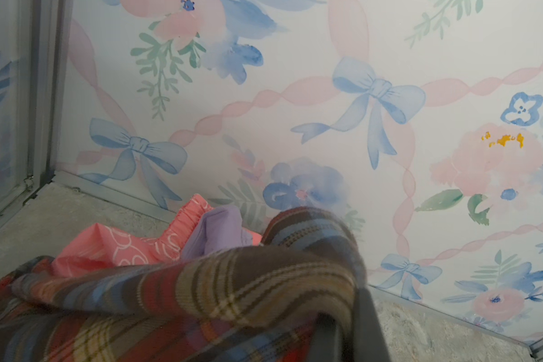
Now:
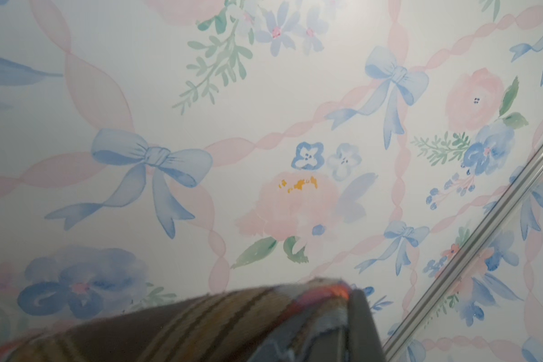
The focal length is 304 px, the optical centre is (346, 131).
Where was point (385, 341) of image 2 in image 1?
[542, 335]
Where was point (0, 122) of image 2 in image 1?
[278, 43]
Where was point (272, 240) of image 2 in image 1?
[459, 193]
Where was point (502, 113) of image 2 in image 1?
out of view
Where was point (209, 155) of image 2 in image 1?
[425, 93]
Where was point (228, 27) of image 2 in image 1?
out of view
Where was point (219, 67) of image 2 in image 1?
out of view
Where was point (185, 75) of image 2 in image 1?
[423, 6]
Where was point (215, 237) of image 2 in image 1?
[409, 177]
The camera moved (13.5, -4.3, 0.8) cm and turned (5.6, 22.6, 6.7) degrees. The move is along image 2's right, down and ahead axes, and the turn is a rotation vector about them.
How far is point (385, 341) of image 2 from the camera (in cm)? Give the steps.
Match in image 1: (542, 335)
Lens distortion: small, but non-square pixels can throw off triangulation
Estimated depth ≈ 92.7 cm
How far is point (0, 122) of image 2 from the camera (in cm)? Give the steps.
Match in image 1: (278, 43)
Lens distortion: small
Corrected for the turn = (278, 43) rotated by (-5.6, -22.6, -6.7) degrees = (125, 78)
Shift in x = 125 - 0 = 125 px
Pixels from centre = 125 - 346 = -221 px
Depth = (focal length * move right - pixels from centre * move ahead) / shift = (304 * 13.5 - (-221) * 0.8) / 125 = (4104 - (-176.8)) / 125 = 4280.8 / 125 = 34.2 cm
